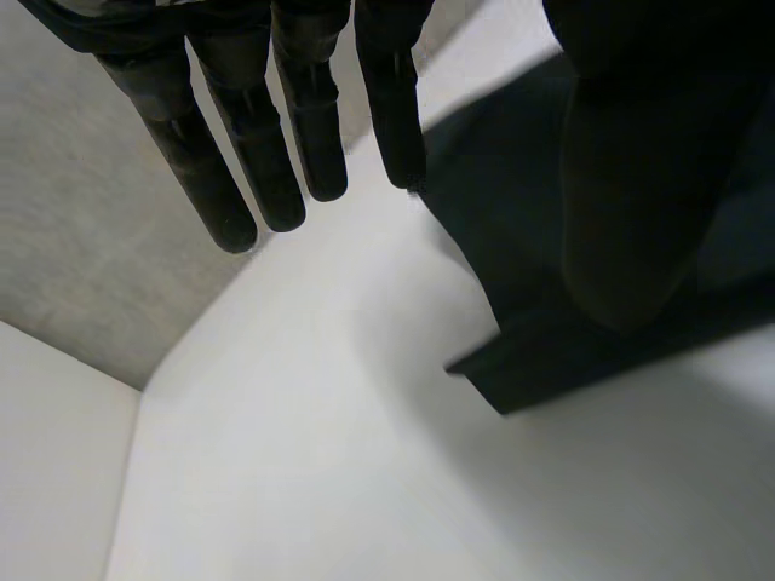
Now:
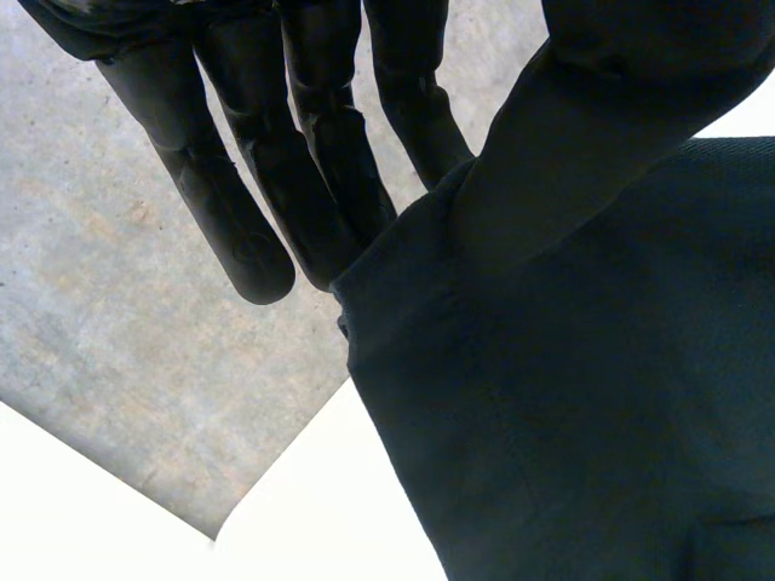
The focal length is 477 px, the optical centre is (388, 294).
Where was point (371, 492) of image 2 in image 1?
[329, 340]
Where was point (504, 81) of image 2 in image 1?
out of view
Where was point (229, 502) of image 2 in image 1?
[158, 349]
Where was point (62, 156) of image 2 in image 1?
out of view
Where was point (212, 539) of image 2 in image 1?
[140, 390]
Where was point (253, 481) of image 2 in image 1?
[188, 325]
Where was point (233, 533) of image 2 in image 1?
[161, 386]
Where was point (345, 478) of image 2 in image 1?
[296, 322]
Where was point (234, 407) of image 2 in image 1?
[151, 231]
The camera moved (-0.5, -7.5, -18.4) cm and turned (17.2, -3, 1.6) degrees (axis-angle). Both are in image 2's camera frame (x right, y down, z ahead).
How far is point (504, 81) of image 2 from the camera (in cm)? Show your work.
Match in image 1: out of view, so can't triangulate
Depth ≈ 83.4 cm
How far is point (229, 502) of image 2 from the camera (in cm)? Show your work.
Match in image 1: (158, 349)
Lens distortion: small
Corrected for the turn = (158, 349) rotated by (-17.2, 3, -1.6) degrees = (174, 508)
Shift in x = 174 - 229 = -55 px
Pixels from centre = 174 - 388 = -214 px
Depth = (focal length · move right - pixels from centre · move ahead) / shift = (477 · (-0.5) - (-214) · (-18.4)) / (-55) = (-238.5 - 3937.6) / (-55) = -4176.1 / (-55) = 75.9 cm
